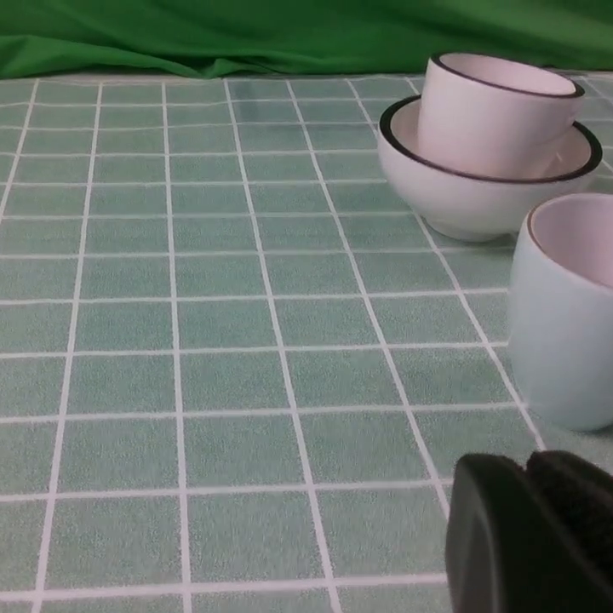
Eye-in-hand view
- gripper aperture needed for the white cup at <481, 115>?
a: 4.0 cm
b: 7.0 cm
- b
